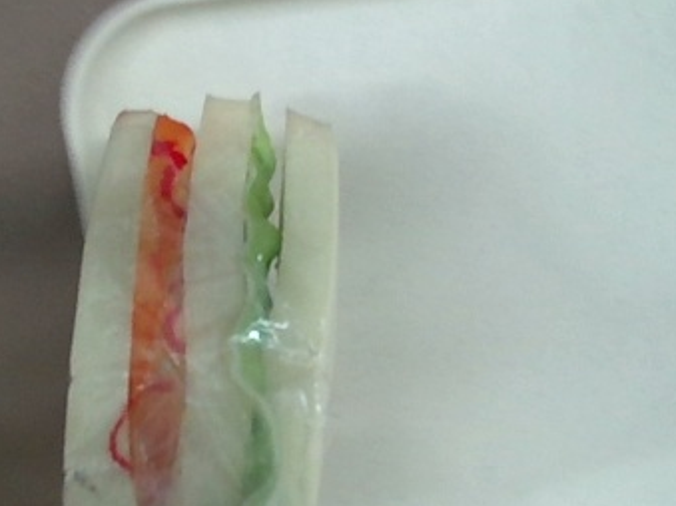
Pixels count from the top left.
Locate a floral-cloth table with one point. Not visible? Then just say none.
none

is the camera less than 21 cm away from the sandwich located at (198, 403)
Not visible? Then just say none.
Yes

